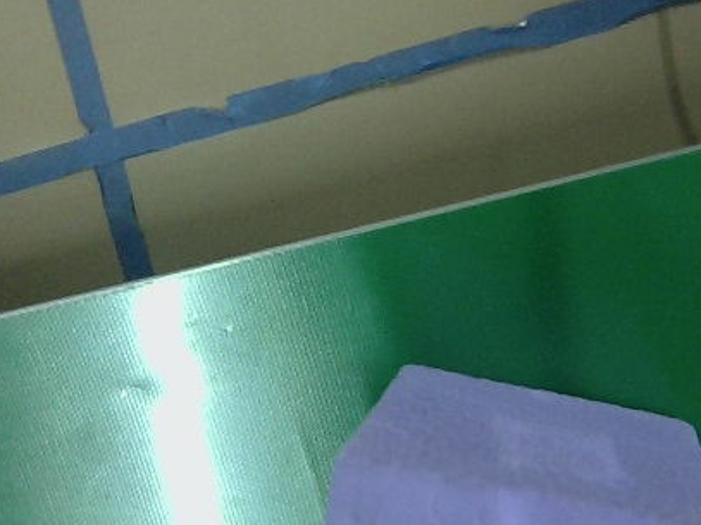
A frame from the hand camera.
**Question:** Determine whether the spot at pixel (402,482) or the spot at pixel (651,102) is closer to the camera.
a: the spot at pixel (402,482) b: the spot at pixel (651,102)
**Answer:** a: the spot at pixel (402,482)

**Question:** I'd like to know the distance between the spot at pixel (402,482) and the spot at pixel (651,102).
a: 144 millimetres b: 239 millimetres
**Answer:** a: 144 millimetres

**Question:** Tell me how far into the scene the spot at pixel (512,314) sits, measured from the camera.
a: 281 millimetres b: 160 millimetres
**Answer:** b: 160 millimetres

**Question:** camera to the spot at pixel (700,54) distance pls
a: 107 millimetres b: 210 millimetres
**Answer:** b: 210 millimetres

